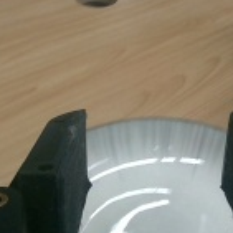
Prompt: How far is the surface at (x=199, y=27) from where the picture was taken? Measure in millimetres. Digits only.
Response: 391

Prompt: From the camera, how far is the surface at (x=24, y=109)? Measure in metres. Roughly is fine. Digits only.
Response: 0.29

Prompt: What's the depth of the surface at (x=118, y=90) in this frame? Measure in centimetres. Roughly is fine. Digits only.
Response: 31

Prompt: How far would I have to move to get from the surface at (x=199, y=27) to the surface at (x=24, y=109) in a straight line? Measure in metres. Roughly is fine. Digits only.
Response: 0.21

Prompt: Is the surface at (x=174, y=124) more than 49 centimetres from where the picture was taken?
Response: no

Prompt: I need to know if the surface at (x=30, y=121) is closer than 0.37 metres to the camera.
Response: yes

